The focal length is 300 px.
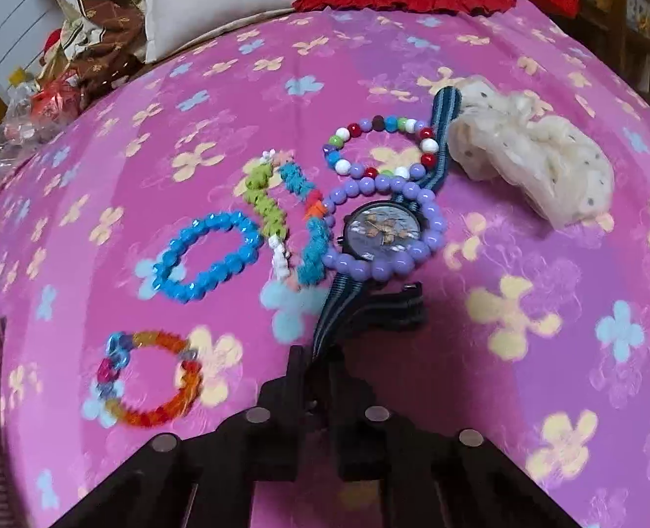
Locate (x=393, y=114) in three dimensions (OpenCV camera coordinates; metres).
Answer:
(0.051, -0.110, 0.199)

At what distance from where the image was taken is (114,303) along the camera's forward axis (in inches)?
6.53

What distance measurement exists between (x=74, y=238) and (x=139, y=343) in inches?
6.21

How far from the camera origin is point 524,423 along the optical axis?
99 millimetres

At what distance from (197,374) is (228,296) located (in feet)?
0.145

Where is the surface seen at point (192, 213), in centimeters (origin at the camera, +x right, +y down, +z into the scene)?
(-8.8, -3.4, 18.7)

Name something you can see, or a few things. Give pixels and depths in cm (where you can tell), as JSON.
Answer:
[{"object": "bracelets", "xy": [207, 264]}, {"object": "watch", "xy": [383, 230], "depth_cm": 14.2}]

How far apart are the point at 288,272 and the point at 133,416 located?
0.121 m

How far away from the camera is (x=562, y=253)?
13.1 cm

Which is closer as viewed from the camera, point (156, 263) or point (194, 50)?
point (156, 263)

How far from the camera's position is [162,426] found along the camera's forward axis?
0.124 m

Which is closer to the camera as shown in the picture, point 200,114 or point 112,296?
point 112,296

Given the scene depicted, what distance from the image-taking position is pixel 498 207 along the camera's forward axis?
0.150 metres

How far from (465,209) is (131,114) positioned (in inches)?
16.01

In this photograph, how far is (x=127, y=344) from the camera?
14.9cm

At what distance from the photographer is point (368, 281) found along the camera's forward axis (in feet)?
0.429

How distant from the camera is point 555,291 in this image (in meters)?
0.123

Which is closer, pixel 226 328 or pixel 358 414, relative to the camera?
pixel 358 414
